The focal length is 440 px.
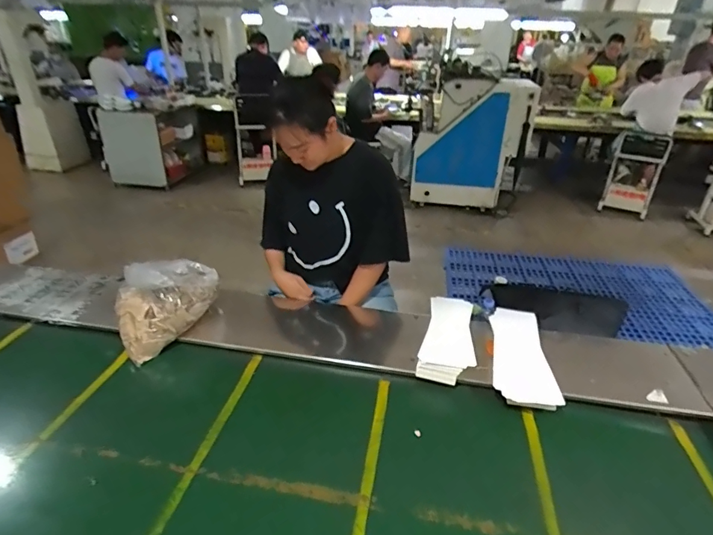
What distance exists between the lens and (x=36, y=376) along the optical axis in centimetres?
117.2

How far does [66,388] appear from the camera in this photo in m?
1.143

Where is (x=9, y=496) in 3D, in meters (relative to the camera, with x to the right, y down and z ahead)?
(-0.678, 0.446, 0.865)

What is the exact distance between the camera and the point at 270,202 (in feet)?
5.211

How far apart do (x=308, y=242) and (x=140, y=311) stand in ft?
1.808

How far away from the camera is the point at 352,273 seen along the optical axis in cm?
148.3

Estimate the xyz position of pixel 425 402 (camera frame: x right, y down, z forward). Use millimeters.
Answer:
(181, 355, 1161)

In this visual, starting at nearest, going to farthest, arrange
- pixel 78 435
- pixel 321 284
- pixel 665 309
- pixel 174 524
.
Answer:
pixel 174 524 < pixel 78 435 < pixel 321 284 < pixel 665 309

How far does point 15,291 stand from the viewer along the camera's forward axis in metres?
1.524

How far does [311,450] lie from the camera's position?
120.7 centimetres

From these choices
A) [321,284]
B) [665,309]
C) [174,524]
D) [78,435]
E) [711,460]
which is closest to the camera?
[174,524]

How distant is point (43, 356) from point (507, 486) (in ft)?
4.151

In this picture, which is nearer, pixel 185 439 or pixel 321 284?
pixel 185 439

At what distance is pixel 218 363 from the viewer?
4.297ft

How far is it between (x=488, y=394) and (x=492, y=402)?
2.3 cm

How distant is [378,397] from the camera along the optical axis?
1.121 meters

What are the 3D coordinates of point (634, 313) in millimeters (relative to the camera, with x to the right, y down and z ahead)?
(1079, 179, 1720)

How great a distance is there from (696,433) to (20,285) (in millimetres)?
2097

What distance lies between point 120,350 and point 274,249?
59.0 centimetres

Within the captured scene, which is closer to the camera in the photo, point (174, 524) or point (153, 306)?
point (174, 524)

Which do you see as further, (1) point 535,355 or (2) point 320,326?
(2) point 320,326

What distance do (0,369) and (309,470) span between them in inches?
34.46

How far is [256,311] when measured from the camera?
4.988 feet
